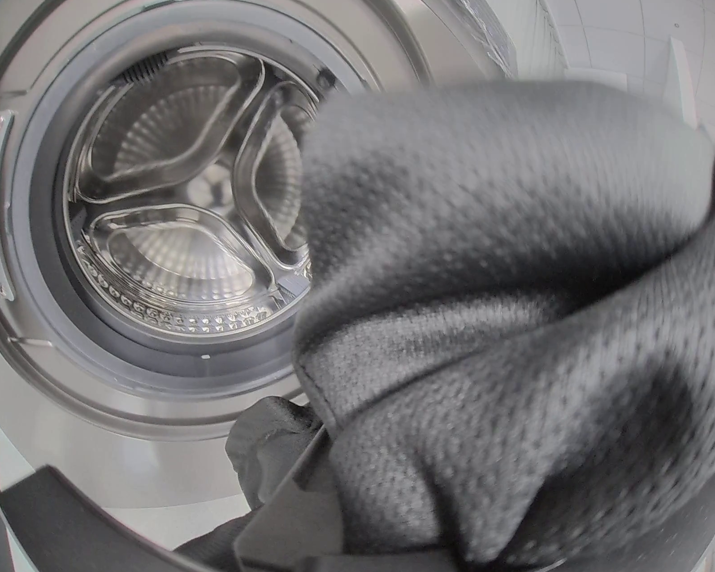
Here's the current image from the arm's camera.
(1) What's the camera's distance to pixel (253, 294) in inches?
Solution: 19.3 inches
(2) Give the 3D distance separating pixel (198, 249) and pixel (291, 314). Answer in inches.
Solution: 10.1 inches
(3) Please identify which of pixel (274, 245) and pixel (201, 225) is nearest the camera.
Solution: pixel (201, 225)
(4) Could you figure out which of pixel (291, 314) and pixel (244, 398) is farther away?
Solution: pixel (291, 314)
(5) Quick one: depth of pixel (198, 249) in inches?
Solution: 15.2 inches
